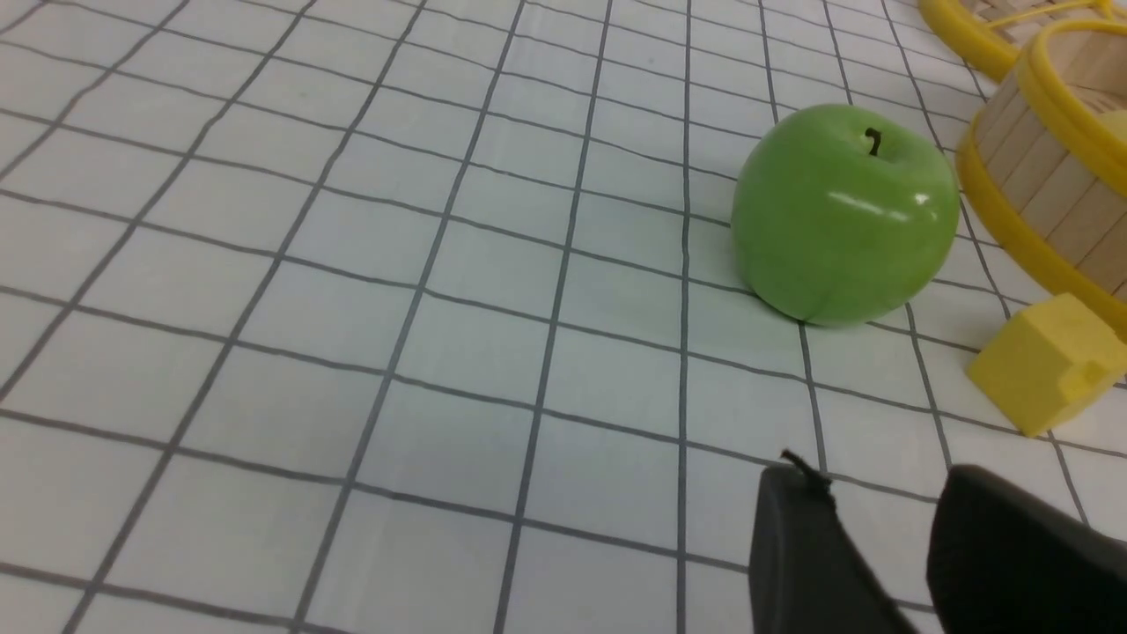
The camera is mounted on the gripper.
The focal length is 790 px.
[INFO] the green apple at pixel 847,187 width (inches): 3
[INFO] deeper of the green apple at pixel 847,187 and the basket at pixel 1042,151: basket
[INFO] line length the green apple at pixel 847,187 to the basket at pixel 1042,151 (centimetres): 16
